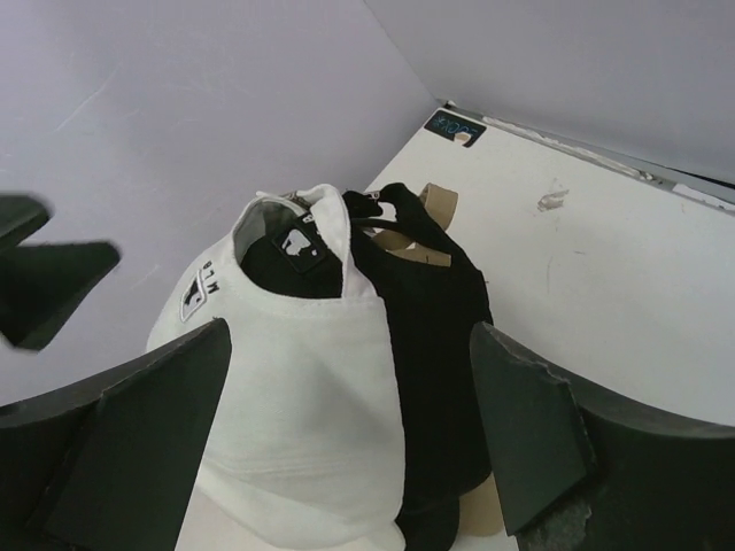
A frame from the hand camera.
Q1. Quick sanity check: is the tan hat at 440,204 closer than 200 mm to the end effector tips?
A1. yes

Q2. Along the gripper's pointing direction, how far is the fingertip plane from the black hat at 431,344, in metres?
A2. It's 0.034 m.

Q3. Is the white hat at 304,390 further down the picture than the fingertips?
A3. Yes.

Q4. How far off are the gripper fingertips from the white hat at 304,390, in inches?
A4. Estimated at 2.0 in.

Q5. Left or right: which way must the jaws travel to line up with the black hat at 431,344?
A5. Right, I think.

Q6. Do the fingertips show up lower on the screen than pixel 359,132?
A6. Yes.

